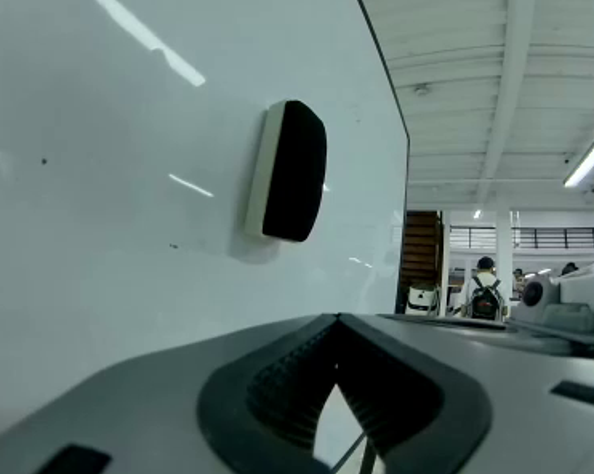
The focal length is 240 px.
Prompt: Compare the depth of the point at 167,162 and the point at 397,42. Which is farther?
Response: The point at 397,42

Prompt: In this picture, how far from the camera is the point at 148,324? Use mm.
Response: Roughly 131 millimetres

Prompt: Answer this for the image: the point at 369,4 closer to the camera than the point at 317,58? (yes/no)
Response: No

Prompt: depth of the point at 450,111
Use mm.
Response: Roughly 1896 millimetres

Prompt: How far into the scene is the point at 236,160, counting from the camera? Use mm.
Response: Roughly 171 millimetres

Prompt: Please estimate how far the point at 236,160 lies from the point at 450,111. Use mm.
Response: Roughly 2616 millimetres

